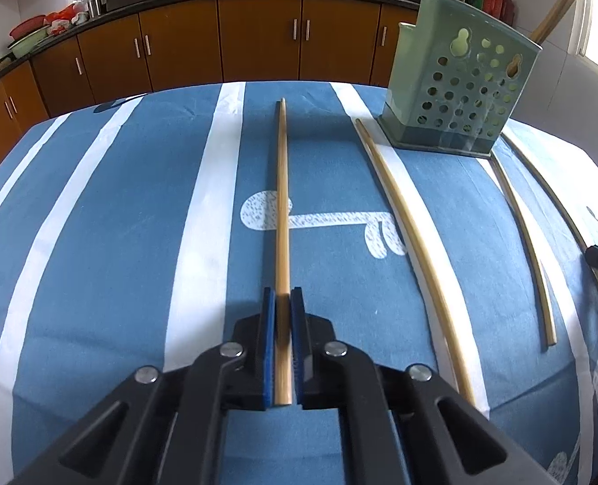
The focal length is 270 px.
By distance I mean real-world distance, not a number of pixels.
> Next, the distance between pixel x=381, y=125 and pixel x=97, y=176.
around 25.6 centimeters
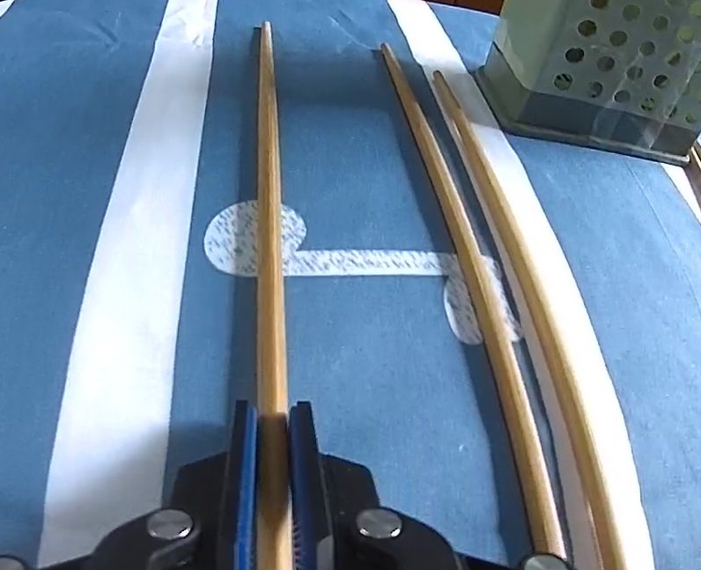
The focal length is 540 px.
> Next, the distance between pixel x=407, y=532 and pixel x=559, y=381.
around 9.2 centimeters
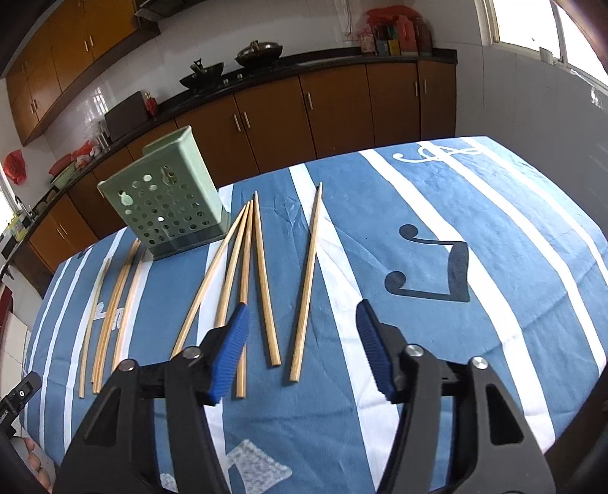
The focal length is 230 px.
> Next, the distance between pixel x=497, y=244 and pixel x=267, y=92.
around 127.2 centimeters
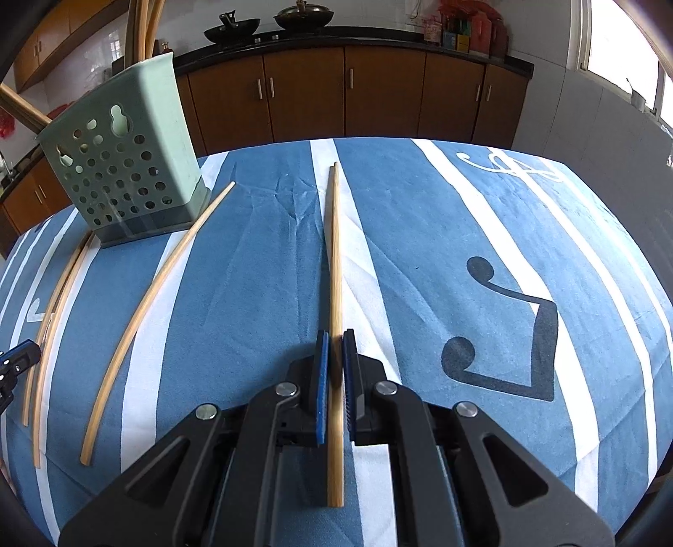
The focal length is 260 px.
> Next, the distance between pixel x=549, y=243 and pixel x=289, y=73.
around 121.0 centimeters
